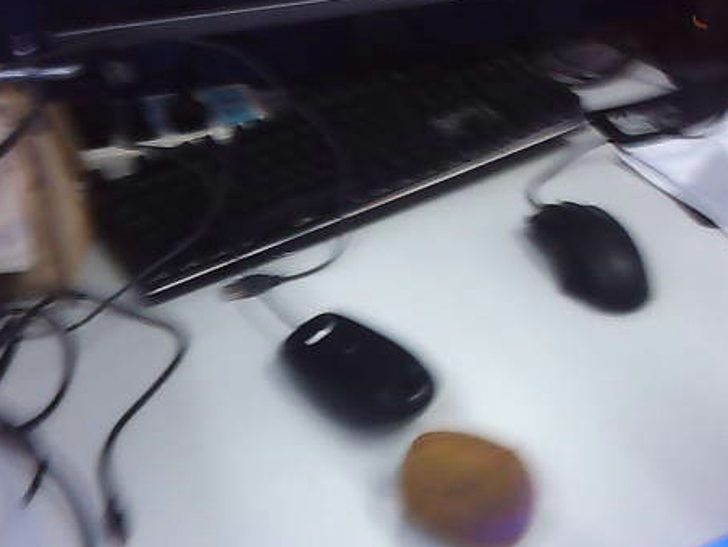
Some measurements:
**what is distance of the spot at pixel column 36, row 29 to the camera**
about 52.5 cm

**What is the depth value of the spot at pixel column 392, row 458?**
about 41.9 cm

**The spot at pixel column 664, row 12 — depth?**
about 84.9 cm

